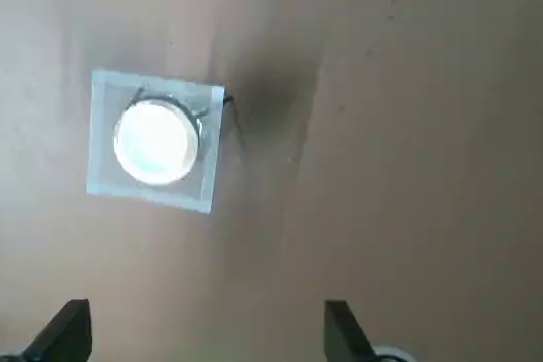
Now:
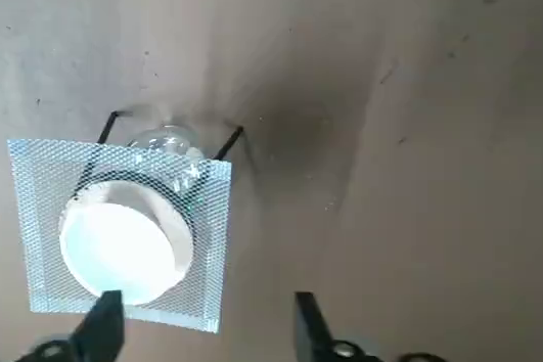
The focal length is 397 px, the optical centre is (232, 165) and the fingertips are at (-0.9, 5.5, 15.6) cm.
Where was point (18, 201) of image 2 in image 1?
[92, 112]
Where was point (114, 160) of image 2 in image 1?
[155, 88]
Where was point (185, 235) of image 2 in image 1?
[194, 136]
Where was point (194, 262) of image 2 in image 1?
[197, 159]
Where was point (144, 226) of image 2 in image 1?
[171, 124]
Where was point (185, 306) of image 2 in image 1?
[188, 190]
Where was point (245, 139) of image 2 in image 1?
[234, 108]
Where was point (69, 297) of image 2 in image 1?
[114, 182]
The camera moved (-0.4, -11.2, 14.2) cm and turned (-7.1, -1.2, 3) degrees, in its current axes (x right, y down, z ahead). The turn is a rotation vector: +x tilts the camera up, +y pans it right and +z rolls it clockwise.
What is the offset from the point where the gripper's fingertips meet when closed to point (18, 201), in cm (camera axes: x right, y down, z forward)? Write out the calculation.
Same point in image 1: (92, 112)
Lens distortion: small
With the camera's turn undone = (92, 112) rotated by (7.1, 1.2, -3) degrees = (94, 69)
Disparity in y = 69 - 201 = -132 px
Pixels from centre = 69 - 165 = -96 px
Depth = (focal length · move down - pixels from centre · move ahead) / disparity = (397 · (-11.2) - (-96) · 14.2) / (-132) = (-4446.4 - (-1363.2)) / (-132) = -3083.2 / (-132) = 23.4 cm
Right of the camera = (x - centre x) · depth / focal length = (18 - 232) · 23.4 / 397 = -12.6 cm
Down from the camera = (y - centre y) · depth / focal length = (201 - 165) · 23.4 / 397 = 2.1 cm
From the fingertips = (right, down, depth) - fingertips = (-12.6, 2.1, 23.4) - (-0.9, 5.5, 15.6) = (-11.7, -3.4, 7.8) cm
Between the fingers? no
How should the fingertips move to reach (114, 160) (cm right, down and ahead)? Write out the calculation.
Same point in image 1: (155, 88)
Lens distortion: small
With the camera's turn undone = (155, 88) rotated by (7.1, 1.2, -3) degrees = (156, 40)
Disparity in y = 40 - 160 = -120 px
Pixels from centre = 40 - 165 = -125 px
Depth = (focal length · move down - pixels from centre · move ahead) / disparity = (397 · (-11.2) - (-125) · 14.2) / (-120) = (-4446.4 - (-1775)) / (-120) = -2671.4 / (-120) = 22.3 cm
Right of the camera = (x - centre x) · depth / focal length = (114 - 232) · 22.3 / 397 = -6.6 cm
Down from the camera = (y - centre y) · depth / focal length = (160 - 165) · 22.3 / 397 = -0.3 cm
From the fingertips = (right, down, depth) - fingertips = (-6.6, -0.3, 22.3) - (-0.9, 5.5, 15.6) = (-5.7, -5.8, 6.7) cm
Between the fingers? no
